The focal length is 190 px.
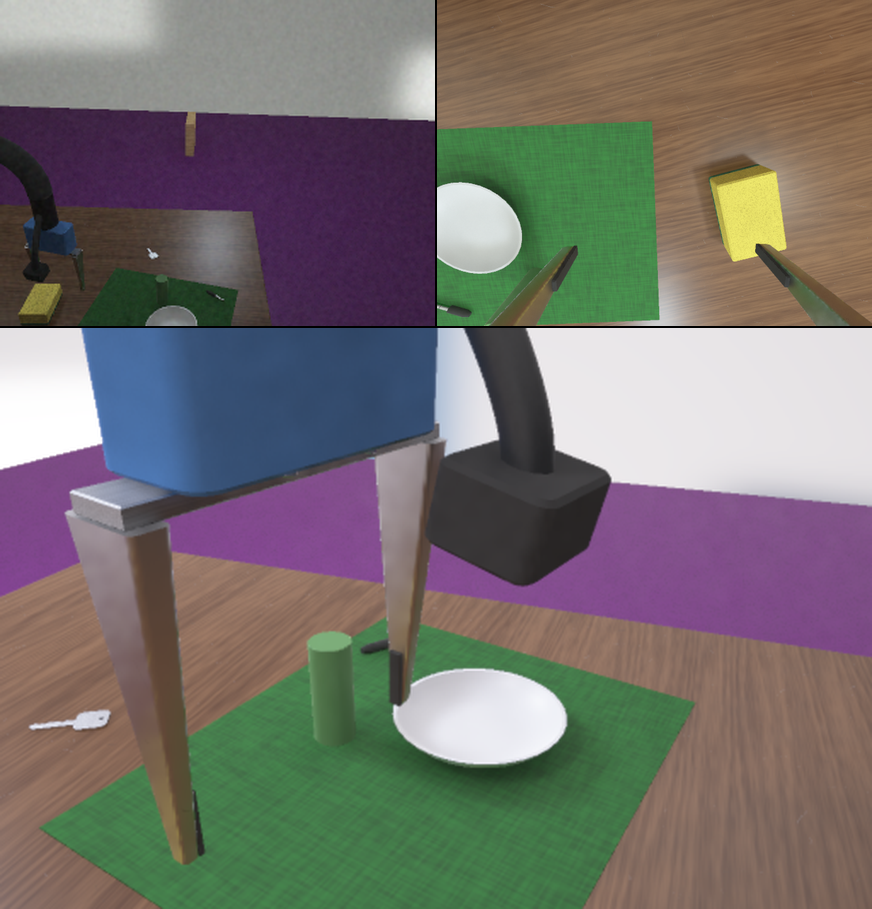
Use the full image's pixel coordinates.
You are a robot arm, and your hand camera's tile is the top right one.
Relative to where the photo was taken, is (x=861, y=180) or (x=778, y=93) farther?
(x=861, y=180)

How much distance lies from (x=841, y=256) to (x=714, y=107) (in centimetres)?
30.8

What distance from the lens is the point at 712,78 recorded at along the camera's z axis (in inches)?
9.38

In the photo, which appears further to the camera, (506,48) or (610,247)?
(610,247)

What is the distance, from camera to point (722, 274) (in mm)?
301

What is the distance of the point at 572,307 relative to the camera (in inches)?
12.21

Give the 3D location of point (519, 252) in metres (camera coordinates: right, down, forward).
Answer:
(-0.202, 0.135, 0.287)

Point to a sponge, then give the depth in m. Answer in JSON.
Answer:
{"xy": [748, 210], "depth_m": 0.236}

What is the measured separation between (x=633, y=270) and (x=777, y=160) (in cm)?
26.4

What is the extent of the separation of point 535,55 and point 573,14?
6.6 cm

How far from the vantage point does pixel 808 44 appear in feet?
0.758

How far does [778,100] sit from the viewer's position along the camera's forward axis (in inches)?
9.65

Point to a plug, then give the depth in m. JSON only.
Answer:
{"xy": [454, 309], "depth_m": 0.300}

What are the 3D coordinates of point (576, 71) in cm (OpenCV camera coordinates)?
(-9.5, -11.2, 23.5)

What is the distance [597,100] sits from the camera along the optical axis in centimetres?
24.2

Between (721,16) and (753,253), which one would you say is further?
(753,253)

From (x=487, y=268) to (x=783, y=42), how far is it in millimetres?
488

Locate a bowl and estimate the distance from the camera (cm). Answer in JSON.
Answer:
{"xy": [476, 229], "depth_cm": 27.4}

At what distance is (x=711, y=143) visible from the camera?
0.256m

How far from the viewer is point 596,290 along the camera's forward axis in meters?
0.304
